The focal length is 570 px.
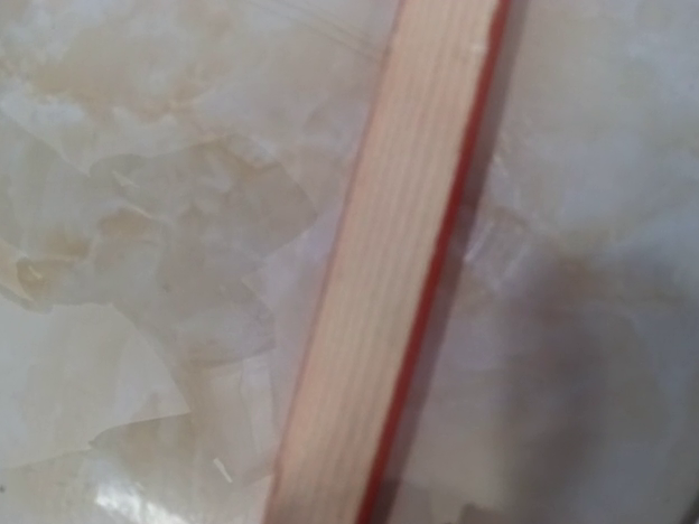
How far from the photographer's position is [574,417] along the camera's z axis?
3.94 inches

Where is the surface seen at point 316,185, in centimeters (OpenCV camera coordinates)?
(-0.7, -1.5, 11.4)

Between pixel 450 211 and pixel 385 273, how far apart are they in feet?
0.05

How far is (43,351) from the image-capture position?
0.13m

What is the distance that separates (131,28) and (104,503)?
11.6 cm

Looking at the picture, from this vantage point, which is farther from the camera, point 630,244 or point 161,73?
point 161,73

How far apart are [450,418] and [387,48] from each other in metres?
0.07

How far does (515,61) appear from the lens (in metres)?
0.10

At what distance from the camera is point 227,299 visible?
4.68 inches

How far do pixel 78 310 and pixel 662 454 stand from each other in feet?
0.43

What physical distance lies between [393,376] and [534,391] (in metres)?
0.03

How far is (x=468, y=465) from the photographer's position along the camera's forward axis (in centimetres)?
10.5

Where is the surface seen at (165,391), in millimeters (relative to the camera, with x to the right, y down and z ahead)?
(-41, 29, 122)

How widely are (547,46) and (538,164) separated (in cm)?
2.3

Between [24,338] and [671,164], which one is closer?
[671,164]

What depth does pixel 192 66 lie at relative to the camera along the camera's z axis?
123 mm

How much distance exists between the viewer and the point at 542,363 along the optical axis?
0.10 metres

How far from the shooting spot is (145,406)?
0.12m

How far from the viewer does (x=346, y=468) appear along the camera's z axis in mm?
104

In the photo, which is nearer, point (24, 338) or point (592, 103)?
point (592, 103)

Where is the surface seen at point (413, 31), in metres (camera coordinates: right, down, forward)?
(0.012, -0.044, 0.105)
